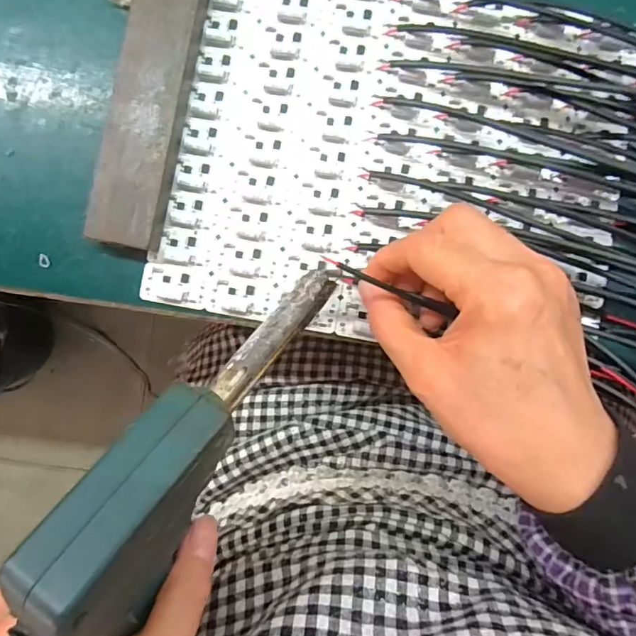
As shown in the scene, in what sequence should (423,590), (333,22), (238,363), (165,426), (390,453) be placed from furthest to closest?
(390,453) > (333,22) > (423,590) > (238,363) > (165,426)

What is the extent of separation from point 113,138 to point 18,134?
57 mm

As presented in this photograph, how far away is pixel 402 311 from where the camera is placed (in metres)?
0.236

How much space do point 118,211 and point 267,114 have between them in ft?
0.307

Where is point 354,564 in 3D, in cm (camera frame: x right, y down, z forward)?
(1.7, 11.5, 24.5)

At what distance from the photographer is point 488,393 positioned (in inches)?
7.77

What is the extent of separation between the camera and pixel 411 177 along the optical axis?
27.0cm

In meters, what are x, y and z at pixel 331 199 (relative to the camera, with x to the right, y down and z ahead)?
(0.007, -0.065, 0.268)

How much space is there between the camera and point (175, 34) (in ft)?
0.798

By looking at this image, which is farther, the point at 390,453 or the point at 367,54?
the point at 390,453

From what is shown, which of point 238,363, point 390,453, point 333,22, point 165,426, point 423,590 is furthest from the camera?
point 390,453

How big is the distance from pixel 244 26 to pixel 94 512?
242 mm

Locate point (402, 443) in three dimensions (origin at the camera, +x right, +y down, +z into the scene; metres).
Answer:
(0.052, 0.078, 0.323)

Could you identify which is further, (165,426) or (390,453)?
(390,453)

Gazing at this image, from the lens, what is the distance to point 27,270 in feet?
0.855

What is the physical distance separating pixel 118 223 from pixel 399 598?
21.9 centimetres

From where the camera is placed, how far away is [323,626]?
22.1 cm

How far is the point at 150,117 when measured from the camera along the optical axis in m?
0.243

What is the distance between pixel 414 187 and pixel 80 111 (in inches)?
7.20

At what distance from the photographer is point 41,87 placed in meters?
0.255

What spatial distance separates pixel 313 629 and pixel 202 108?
0.824ft

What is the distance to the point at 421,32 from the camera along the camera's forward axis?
10.45 inches

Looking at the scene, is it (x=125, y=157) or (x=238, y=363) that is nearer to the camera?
(x=238, y=363)
